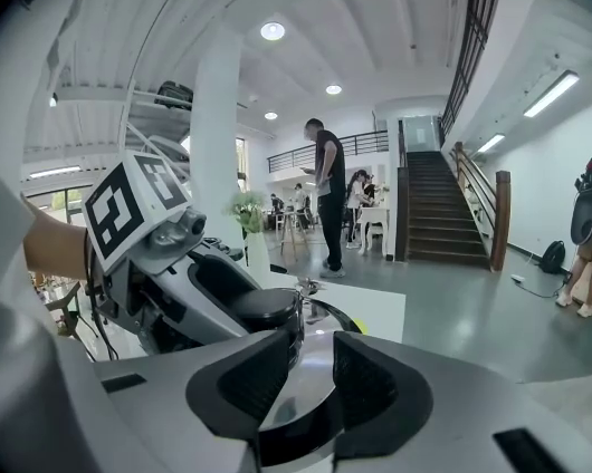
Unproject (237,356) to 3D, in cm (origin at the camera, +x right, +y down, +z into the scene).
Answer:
(-2.8, 5.4, 6.4)

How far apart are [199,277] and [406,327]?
1.338 meters

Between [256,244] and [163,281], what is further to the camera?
[256,244]

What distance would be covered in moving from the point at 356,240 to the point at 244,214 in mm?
3206

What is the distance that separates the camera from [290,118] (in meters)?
6.706

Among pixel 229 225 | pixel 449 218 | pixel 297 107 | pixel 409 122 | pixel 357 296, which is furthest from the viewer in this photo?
pixel 297 107

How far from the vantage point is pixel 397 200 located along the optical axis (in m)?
2.016

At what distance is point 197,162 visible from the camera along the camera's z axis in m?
0.973

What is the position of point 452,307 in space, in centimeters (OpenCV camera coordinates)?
(129.2, 57.1, 98.8)

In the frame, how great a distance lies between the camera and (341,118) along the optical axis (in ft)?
19.648

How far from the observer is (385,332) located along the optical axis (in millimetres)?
314

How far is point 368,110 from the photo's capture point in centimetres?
548.3

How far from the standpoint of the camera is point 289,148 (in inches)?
273.97

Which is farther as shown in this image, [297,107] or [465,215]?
[297,107]

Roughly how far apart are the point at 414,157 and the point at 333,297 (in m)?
5.968

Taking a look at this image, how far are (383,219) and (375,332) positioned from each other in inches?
92.78

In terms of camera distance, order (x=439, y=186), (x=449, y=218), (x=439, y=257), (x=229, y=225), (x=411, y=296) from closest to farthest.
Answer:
(x=229, y=225)
(x=411, y=296)
(x=439, y=257)
(x=449, y=218)
(x=439, y=186)

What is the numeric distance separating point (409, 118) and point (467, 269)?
6380 millimetres

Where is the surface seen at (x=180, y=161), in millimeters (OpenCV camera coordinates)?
(-893, -588, 1139)

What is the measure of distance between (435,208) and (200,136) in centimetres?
354.6

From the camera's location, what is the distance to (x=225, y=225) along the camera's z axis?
109.4 centimetres

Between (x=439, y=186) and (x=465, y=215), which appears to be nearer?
(x=465, y=215)

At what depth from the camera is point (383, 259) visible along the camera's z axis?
2.304m
